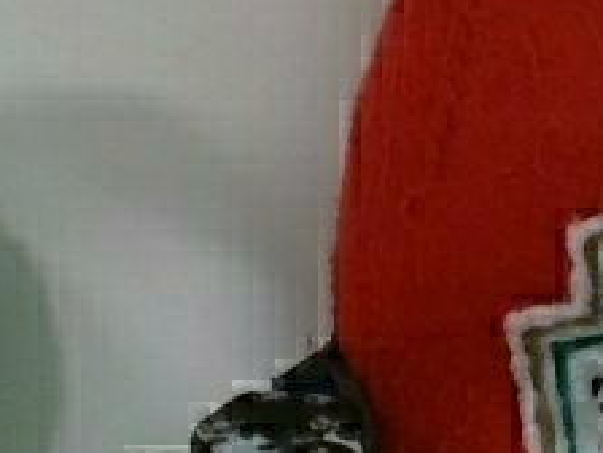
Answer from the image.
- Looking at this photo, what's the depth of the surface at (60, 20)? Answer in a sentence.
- Relative to the camera, the surface at (60, 20) sits at a depth of 7.7 inches.
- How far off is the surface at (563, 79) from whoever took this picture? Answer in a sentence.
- The surface at (563, 79) sits 5.6 inches from the camera.
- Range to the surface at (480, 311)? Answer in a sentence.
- By my estimate, the surface at (480, 311) is 5.8 inches from the camera.
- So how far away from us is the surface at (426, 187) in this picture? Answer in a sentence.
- In camera coordinates, the surface at (426, 187) has a depth of 5.8 inches.
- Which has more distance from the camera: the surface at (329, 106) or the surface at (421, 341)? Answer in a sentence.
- Between the surface at (421, 341) and the surface at (329, 106), the one lying at greater depth is the surface at (329, 106).
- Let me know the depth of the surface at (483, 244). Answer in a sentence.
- The range from the camera to the surface at (483, 244) is 5.8 inches.
